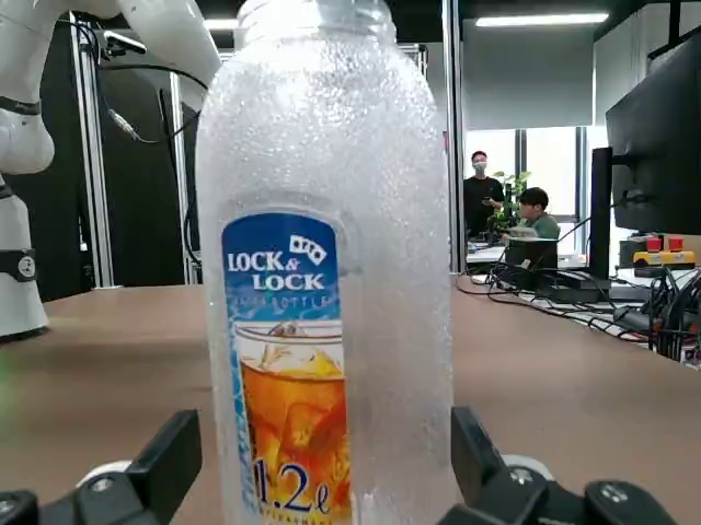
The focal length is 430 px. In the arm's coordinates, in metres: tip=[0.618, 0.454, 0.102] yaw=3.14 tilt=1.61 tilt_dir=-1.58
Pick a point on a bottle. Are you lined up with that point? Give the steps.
Bottle: at (322, 179)
Where the gripper would land if it went straight down: below the picture
Offset right in the picture: about 0.003 m
Offset up in the picture: about -0.034 m (measured in the arm's xy plane; from this camera angle, the point appears above the landing spot)
Picture right, in the arm's axes = (cos(yaw), sin(yaw)) = (cos(3.14), sin(3.14)) = (-1.000, 0.002)
Picture up, in the arm's axes = (-sin(yaw), cos(yaw)) = (-0.002, -1.000)
Move = offset right * picture right + offset up * picture up = 0.003 * (-1.000, 0.002) + (-0.034) * (-0.002, -1.000) = (-0.003, 0.034) m
New position = tip + move = (0.618, 0.454) + (-0.003, 0.034) = (0.615, 0.488) m
Length of the move = sqrt((-0.003)^2 + 0.034^2) = 0.034 m
Lined up (within 0.02 m)? 0.034 >= 0.02, so no
